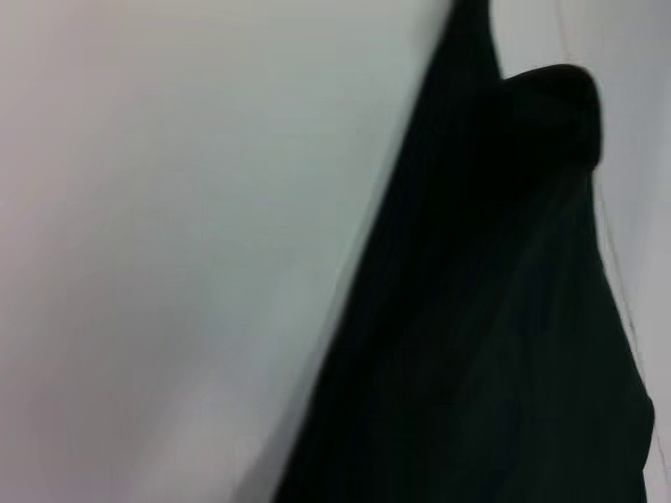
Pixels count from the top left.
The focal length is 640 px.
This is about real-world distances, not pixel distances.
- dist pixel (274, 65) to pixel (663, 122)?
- 0.72 metres
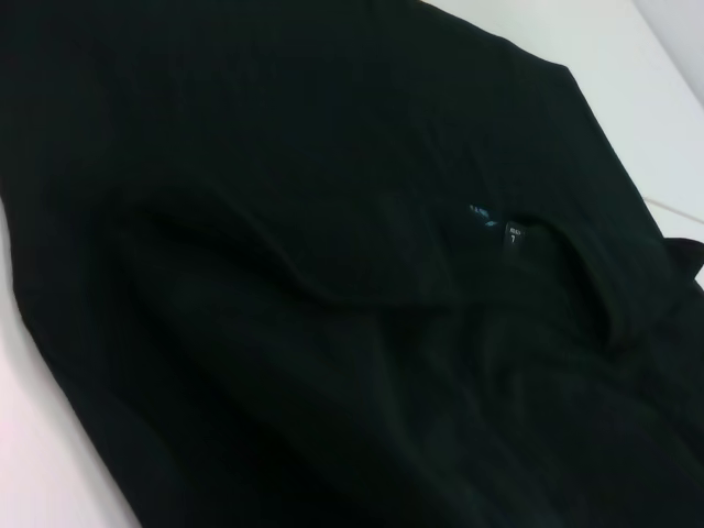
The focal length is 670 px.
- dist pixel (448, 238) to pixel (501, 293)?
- 0.04 metres
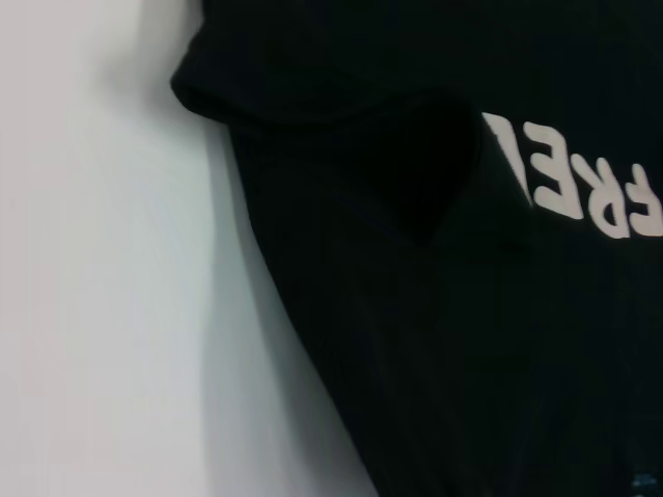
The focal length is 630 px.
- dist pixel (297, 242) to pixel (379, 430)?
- 0.07 metres
